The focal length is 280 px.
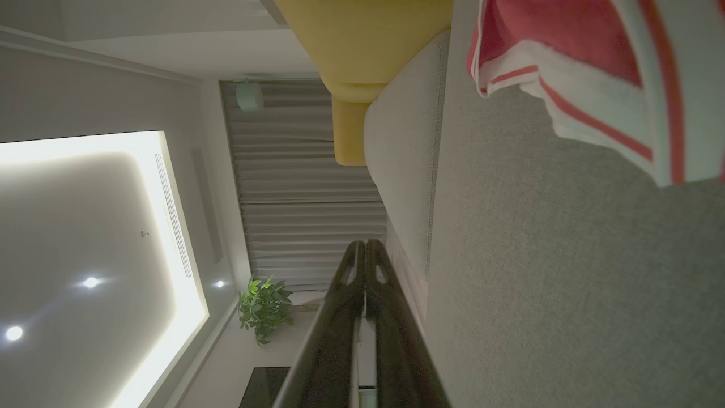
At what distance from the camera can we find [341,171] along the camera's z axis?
3804 millimetres

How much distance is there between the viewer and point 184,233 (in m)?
3.12

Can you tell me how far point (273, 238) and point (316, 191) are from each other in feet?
3.22

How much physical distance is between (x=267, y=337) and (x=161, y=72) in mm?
3084

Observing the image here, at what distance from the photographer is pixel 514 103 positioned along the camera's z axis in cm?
20.0

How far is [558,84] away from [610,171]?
0.185 feet

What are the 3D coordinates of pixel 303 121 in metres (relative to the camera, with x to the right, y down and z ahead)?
(-0.760, -1.355, 3.583)

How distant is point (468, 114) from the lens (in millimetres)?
283

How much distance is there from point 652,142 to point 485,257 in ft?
0.56

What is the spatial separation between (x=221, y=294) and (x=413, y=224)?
13.350 ft

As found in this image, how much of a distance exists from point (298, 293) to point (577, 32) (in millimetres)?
4571

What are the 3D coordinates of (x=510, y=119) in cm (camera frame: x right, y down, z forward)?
(10.9, -8.0, 20.5)

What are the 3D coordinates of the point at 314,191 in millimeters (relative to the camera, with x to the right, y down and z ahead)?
(-673, -497, 3889)

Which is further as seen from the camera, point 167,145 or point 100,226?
point 167,145

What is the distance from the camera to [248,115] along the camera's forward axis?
11.545ft

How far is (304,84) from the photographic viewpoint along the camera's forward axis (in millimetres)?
3437

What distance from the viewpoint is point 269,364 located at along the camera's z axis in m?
3.11

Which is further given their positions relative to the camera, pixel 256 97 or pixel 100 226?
pixel 256 97

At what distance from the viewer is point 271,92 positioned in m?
3.46

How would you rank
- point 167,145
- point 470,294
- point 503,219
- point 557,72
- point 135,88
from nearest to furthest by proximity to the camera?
point 557,72
point 503,219
point 470,294
point 135,88
point 167,145

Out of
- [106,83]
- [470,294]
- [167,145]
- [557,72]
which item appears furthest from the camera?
[167,145]

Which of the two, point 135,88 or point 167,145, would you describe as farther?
point 167,145

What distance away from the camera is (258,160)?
3720 mm
